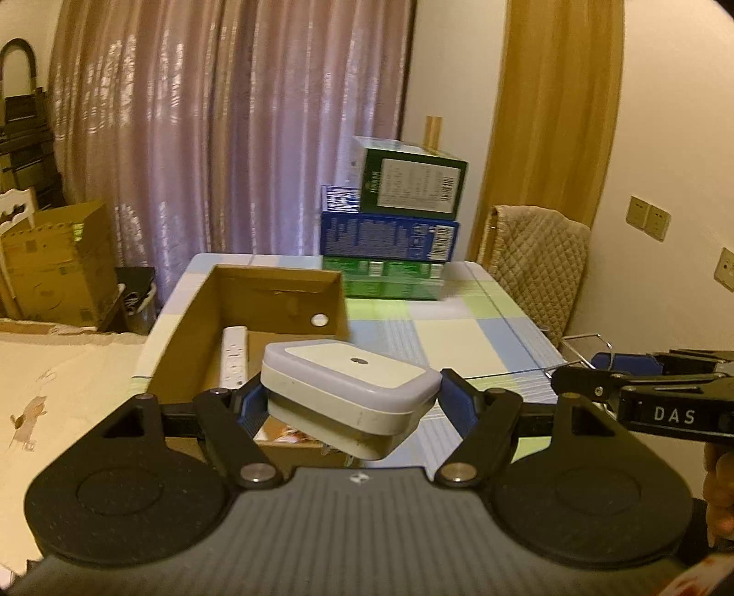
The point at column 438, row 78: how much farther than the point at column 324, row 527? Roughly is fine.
Roughly 1.04 m.
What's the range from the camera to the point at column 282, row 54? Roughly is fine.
Roughly 1.27 m.
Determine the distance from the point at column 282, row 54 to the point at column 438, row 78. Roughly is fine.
That's roughly 0.73 m.
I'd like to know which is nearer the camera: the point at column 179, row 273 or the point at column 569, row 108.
It's the point at column 569, row 108.
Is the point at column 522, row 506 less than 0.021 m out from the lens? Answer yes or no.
no
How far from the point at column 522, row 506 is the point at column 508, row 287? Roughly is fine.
Approximately 0.99 m.
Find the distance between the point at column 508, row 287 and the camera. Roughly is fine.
Around 0.94 m.
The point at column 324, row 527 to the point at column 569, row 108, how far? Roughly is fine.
~1.13 m
